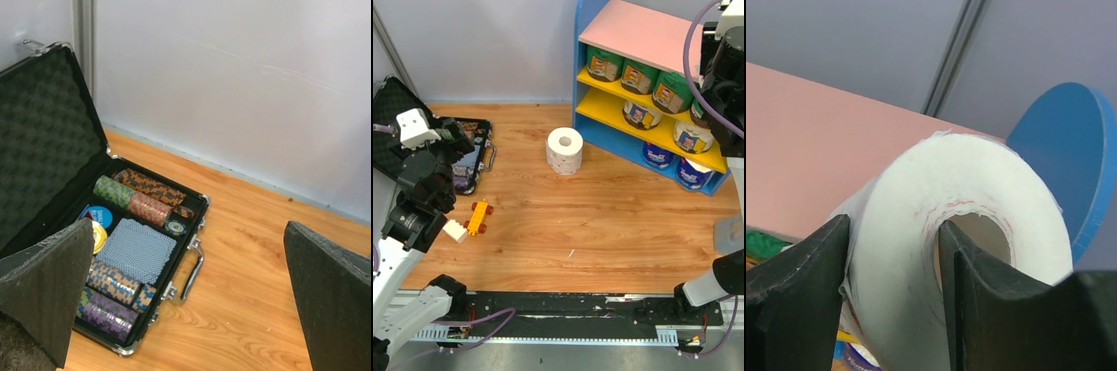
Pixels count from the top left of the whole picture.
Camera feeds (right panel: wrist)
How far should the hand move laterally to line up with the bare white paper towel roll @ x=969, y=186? Looks like 1.3 inches to the right.
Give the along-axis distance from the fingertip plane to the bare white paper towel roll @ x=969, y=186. Estimated 0.4 inches.
